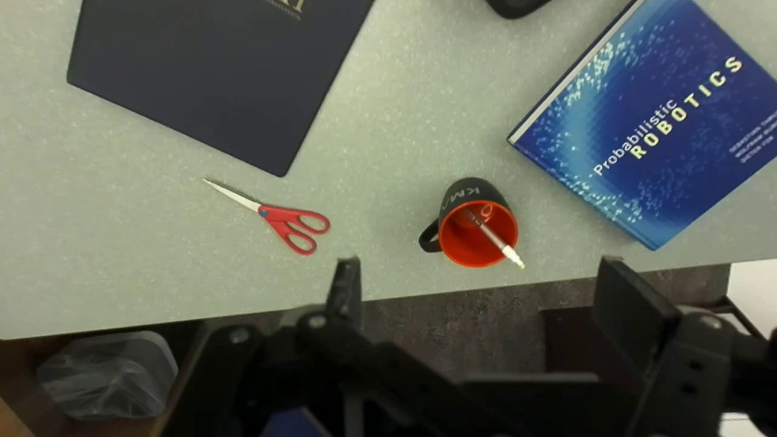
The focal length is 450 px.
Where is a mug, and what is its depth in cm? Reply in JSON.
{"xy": [462, 241], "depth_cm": 55.6}
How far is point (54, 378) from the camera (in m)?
1.35
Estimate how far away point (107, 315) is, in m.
0.72
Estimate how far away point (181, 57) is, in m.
0.49
